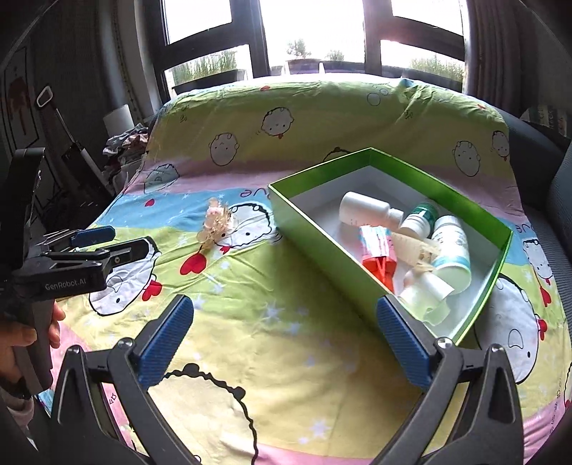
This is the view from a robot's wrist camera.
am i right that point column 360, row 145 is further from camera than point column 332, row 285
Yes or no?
Yes.

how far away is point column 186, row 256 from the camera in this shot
11.8in.

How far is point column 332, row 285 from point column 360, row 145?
13.1in.

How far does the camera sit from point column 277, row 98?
17.3in.

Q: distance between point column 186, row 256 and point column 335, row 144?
14.6in.

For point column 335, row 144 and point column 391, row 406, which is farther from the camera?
Point column 335, row 144.

